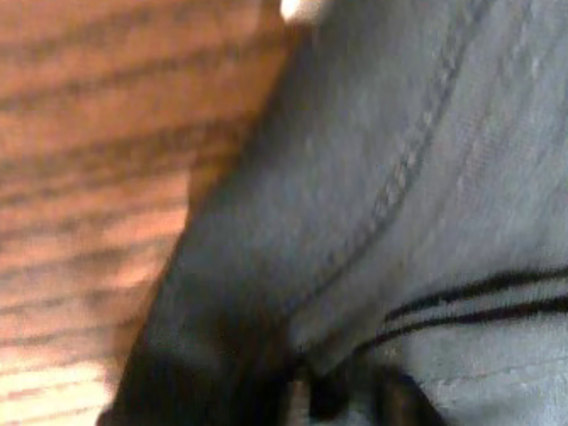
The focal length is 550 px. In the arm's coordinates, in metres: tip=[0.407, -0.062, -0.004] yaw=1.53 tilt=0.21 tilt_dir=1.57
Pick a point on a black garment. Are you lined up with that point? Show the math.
Black garment: pixel (545, 214)
Where the gripper would land: (337, 369)
Offset right in the image ≈ 0.038 m
Offset up in the image ≈ 0.028 m
Image right, in the arm's axes = (cos(yaw), sin(yaw)) = (cos(1.53), sin(1.53)) = (0.041, 0.999)
Image up, in the arm's axes = (-sin(yaw), cos(yaw)) = (-0.999, 0.041)
Move = offset right * image right + offset up * image up = 0.038 * (0.041, 0.999) + 0.028 * (-0.999, 0.041) = (-0.026, 0.039) m
Target = tip + move = (0.407, -0.062) + (-0.026, 0.039) = (0.381, -0.023) m
Distance to move = sqrt((-0.026)^2 + 0.039^2) = 0.047 m
Lined up (within 0.02 m)? 0.047 >= 0.02, so no
